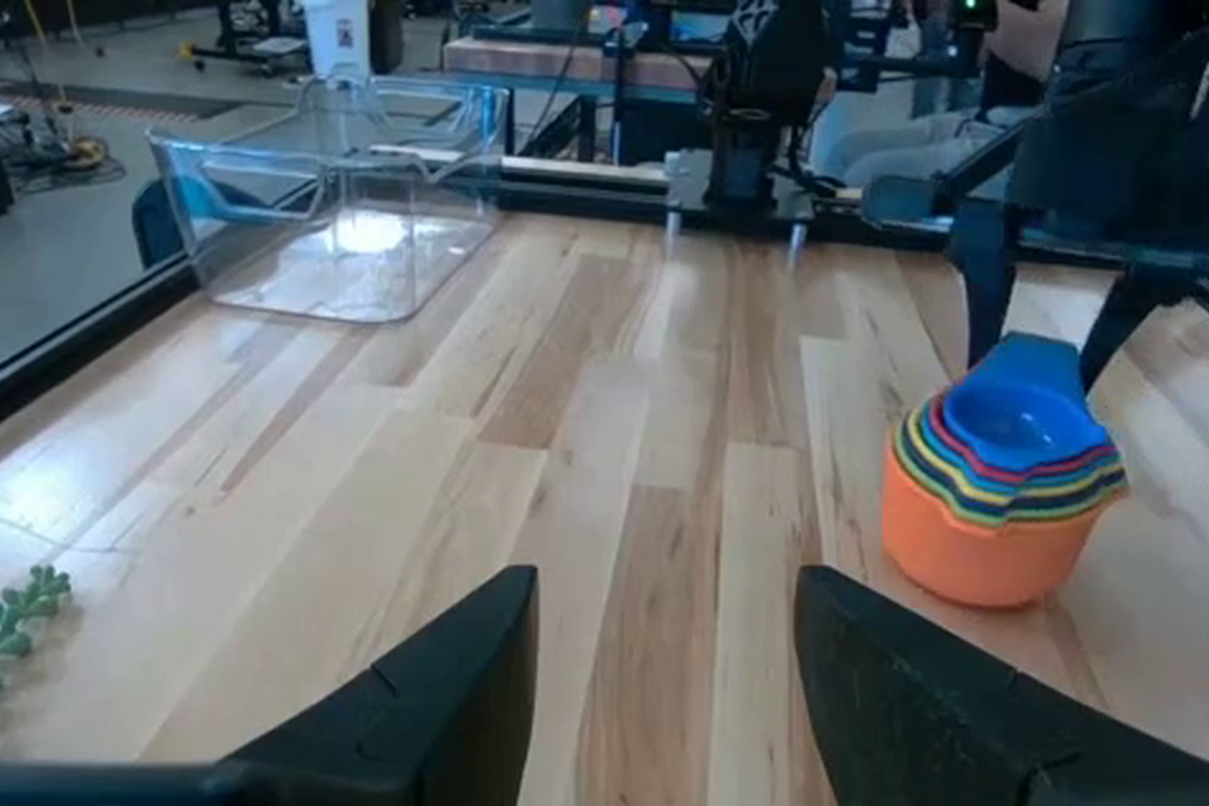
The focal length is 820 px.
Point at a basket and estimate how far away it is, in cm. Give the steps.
Position in the image: (330, 206)
Endpoints: (328, 84), (328, 318)
Apparent size = 318 - 84 = 234 px
Actual size ≈ 15.0 cm
Depth = focal length · actual size / apparent size = 820 · 15.0 / 234 = 52.6 cm
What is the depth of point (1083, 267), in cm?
69.0
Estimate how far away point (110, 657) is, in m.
0.29
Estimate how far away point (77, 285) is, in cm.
253.3
